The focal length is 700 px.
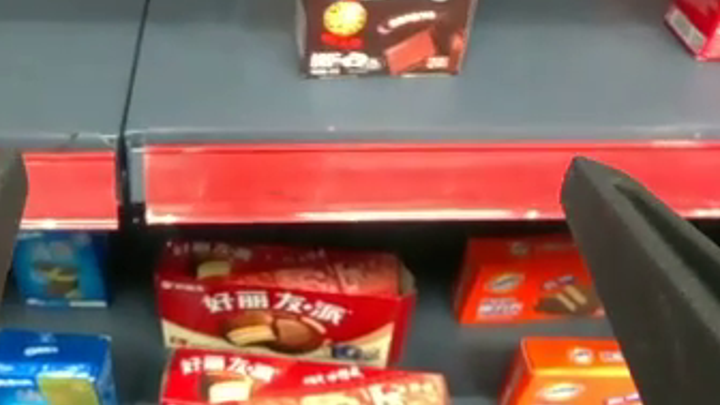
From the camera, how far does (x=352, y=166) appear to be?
1.186 ft

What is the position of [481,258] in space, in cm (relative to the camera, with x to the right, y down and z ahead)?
(12.4, 6.0, 76.3)

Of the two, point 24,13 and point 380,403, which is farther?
point 380,403

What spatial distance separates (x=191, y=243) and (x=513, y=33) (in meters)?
0.39

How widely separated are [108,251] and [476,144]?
0.51 meters

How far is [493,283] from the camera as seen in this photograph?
0.78 metres

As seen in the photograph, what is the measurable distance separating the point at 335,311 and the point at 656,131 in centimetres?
38.4

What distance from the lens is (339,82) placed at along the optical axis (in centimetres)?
39.7

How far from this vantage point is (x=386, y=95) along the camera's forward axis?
0.39 metres

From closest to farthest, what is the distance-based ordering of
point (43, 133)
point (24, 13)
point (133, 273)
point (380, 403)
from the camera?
point (43, 133) → point (24, 13) → point (380, 403) → point (133, 273)

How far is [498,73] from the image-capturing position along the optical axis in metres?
0.42

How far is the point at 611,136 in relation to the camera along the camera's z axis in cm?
38.7

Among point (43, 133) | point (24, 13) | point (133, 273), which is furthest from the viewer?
point (133, 273)

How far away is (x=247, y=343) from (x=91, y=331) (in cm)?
17.5

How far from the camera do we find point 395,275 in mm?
701

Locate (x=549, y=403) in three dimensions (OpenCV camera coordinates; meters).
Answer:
(0.175, 0.191, 0.692)

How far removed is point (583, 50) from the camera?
0.44 m

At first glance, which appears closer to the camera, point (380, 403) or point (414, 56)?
point (414, 56)

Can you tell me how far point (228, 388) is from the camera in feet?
1.91

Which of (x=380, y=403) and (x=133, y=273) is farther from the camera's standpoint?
(x=133, y=273)

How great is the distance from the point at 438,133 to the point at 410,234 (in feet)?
1.67

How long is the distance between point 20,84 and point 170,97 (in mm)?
87

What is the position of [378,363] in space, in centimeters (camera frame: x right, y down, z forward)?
(1.6, 17.0, 74.3)
